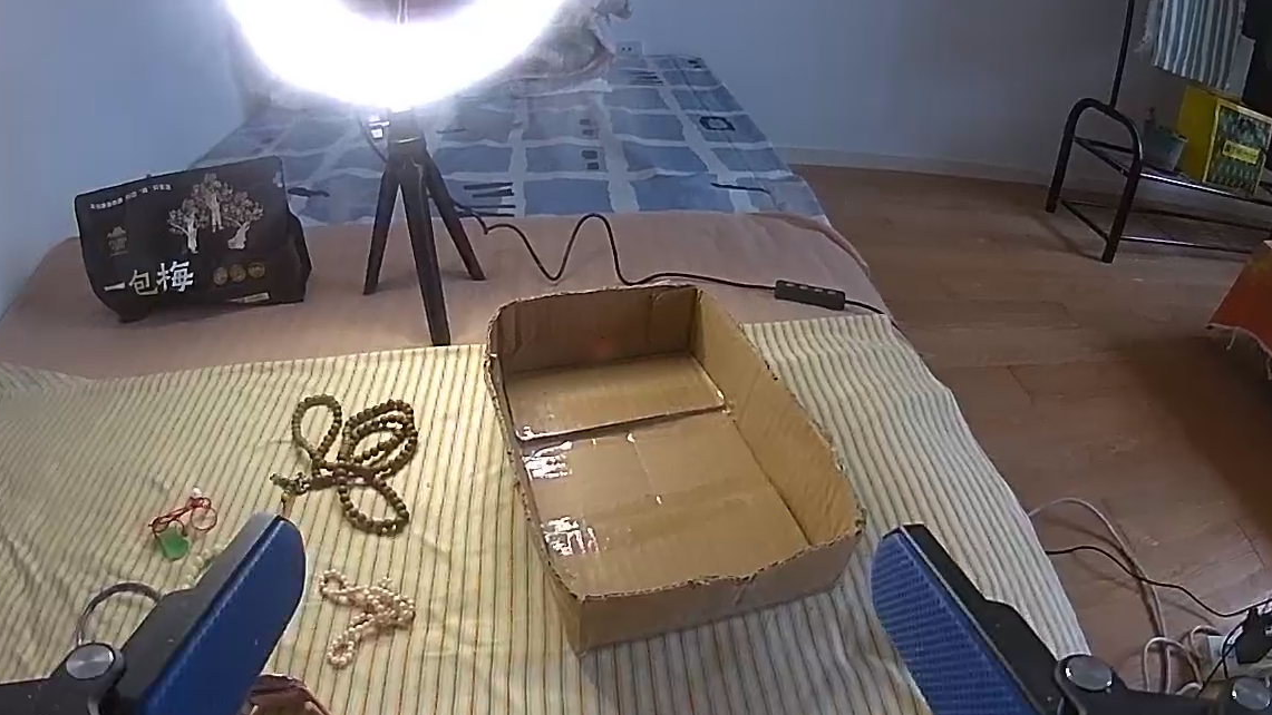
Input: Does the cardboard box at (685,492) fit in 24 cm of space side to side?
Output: Yes
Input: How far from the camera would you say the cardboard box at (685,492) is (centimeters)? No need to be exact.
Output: 43 cm
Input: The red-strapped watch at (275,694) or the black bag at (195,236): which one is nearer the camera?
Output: The red-strapped watch
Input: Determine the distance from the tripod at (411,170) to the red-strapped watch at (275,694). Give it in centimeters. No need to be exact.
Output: 41 cm
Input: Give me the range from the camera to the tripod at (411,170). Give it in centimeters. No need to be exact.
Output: 55 cm
